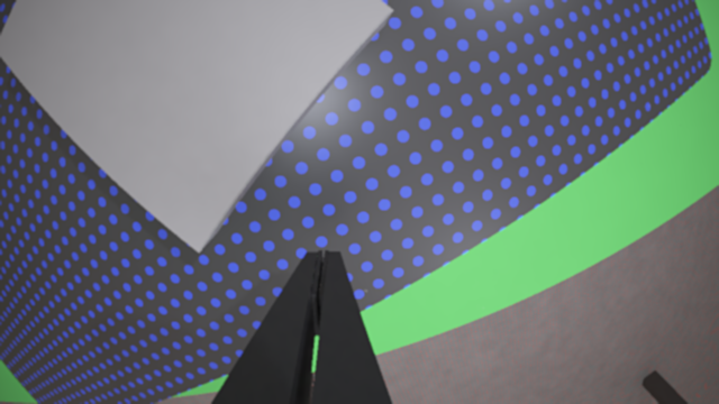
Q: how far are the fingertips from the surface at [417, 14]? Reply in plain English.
12.0 cm.
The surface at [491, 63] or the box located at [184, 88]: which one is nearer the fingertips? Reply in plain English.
Looks like the box located at [184, 88].
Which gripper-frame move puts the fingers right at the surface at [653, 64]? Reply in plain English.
20.3 cm right, 10.5 cm up and 4.1 cm forward, gripper frame.
